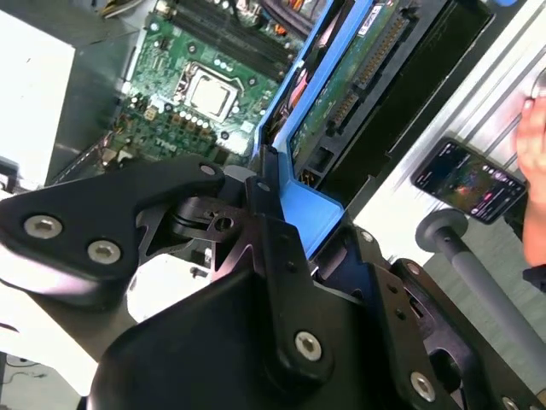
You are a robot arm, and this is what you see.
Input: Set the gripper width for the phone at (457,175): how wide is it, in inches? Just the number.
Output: 3.1
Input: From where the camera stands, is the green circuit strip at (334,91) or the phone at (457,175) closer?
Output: green circuit strip
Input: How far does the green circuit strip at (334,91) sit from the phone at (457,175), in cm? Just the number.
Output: 40.8
